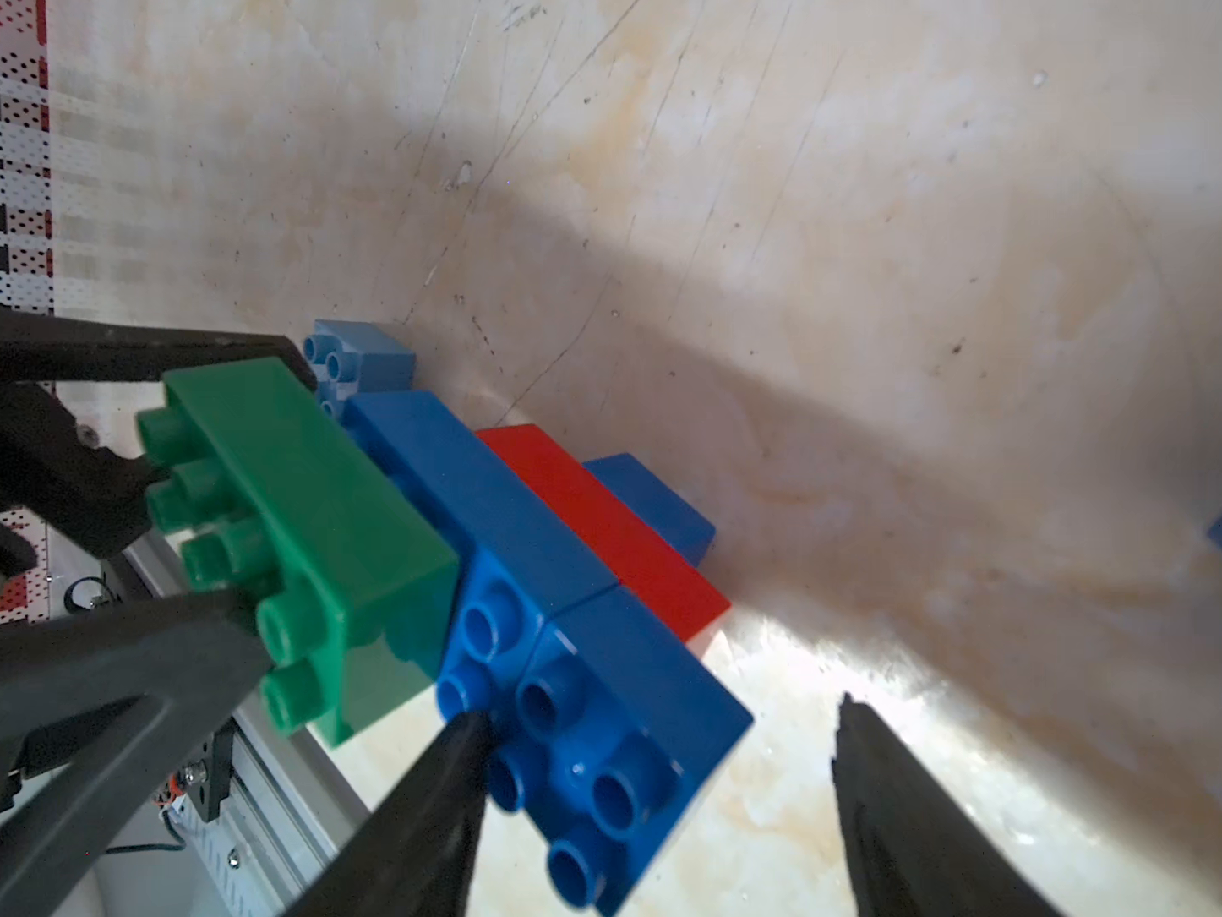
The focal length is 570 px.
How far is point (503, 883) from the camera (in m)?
0.195
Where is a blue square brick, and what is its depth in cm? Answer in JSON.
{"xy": [631, 723], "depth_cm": 8.3}
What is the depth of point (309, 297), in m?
0.236
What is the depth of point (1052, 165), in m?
0.098
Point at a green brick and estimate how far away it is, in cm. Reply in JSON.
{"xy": [310, 532], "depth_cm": 8.8}
